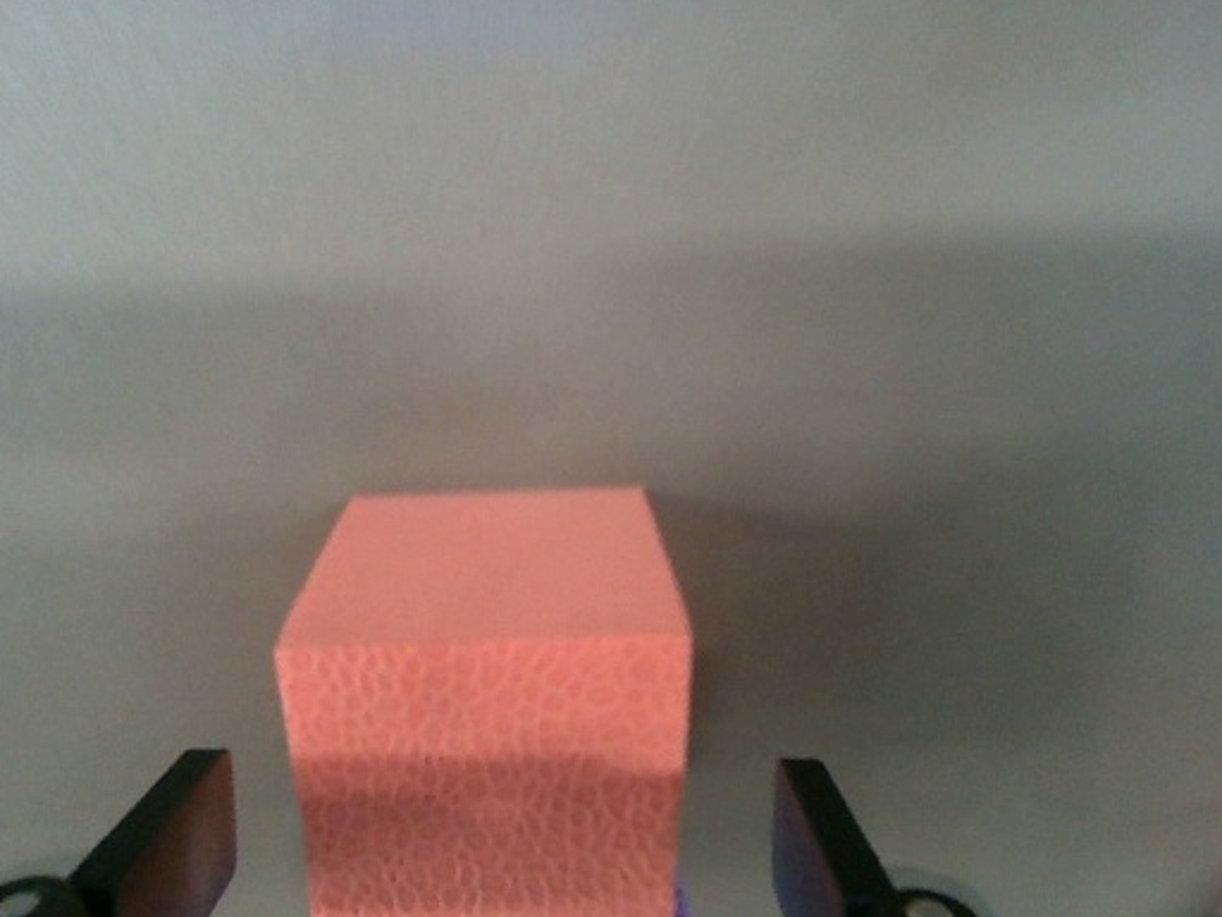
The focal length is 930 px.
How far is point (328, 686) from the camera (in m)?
0.124
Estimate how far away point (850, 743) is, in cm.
20.5
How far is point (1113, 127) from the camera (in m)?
0.167
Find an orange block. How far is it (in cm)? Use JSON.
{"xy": [490, 731], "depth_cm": 12.7}
